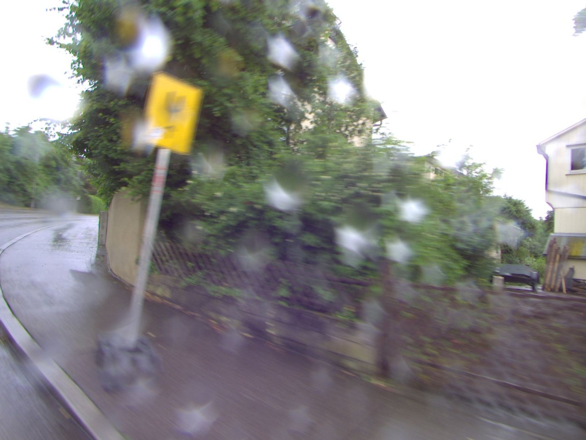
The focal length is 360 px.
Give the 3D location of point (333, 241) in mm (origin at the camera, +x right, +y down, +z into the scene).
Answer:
(588, 296, 5222)

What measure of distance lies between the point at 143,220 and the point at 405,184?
16.4 ft

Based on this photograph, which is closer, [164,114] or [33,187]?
[164,114]

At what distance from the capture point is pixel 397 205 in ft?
15.1

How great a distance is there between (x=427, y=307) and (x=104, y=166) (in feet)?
23.3

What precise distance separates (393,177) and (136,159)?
484cm

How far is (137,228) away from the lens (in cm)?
718

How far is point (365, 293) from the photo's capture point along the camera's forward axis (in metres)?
4.45

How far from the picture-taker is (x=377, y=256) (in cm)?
492

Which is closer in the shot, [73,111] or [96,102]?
[96,102]

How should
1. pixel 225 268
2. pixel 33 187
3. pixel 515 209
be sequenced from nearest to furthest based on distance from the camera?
pixel 225 268, pixel 515 209, pixel 33 187

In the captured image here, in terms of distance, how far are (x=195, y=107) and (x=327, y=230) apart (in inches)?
95.2

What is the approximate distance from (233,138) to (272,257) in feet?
11.8

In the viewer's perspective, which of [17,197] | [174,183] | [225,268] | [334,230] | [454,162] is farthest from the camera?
[17,197]

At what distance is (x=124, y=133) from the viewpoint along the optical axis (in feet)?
21.4

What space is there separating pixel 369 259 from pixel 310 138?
212 centimetres

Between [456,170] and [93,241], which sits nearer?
[456,170]

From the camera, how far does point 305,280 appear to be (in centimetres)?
499

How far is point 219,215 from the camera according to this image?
6.23 m

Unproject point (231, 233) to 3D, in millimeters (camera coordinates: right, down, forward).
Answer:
(-980, 202, 5873)

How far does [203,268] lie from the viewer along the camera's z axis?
6.01 meters

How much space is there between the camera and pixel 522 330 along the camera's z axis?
6542mm

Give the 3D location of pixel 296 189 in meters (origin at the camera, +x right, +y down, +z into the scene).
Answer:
(0.05, -0.40, 4.92)
